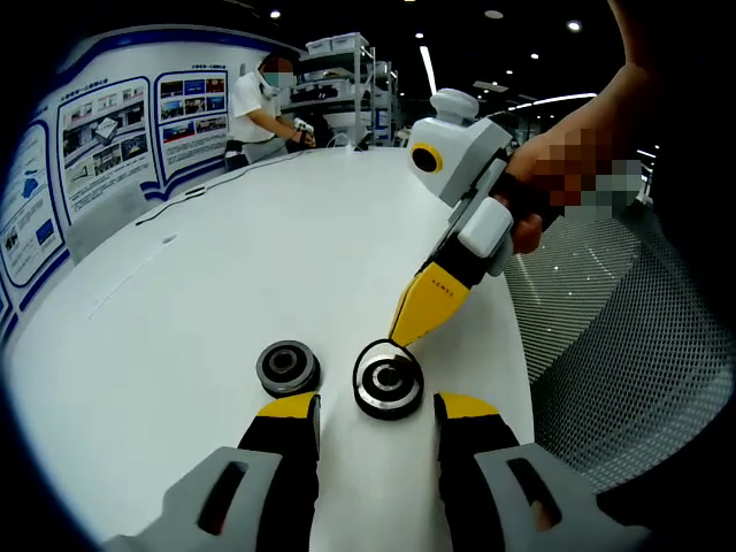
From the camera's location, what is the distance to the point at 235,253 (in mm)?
313

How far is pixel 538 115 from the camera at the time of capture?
336.9 cm

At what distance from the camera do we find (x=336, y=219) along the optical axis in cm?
39.6

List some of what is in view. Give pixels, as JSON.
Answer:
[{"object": "thin rubber ring", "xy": [360, 358]}]

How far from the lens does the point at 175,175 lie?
158.0 centimetres

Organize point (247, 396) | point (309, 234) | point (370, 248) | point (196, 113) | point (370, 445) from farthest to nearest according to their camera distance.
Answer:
1. point (196, 113)
2. point (309, 234)
3. point (370, 248)
4. point (247, 396)
5. point (370, 445)

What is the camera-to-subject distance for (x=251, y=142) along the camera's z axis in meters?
1.231

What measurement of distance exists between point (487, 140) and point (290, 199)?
46.3cm

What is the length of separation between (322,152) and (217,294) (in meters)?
1.367

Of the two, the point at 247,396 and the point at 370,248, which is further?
the point at 370,248

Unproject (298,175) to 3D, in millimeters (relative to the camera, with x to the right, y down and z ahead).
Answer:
(-251, -361, 740)

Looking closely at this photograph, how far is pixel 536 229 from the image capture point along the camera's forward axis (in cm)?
15.3

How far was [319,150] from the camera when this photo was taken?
4.946ft

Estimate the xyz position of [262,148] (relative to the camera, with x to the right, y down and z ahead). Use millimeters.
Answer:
(-732, -887, 1326)

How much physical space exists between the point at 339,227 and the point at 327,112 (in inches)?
106.54

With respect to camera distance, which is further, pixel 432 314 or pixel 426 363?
pixel 426 363

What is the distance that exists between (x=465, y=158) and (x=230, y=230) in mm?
401

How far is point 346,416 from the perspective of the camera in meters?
0.139
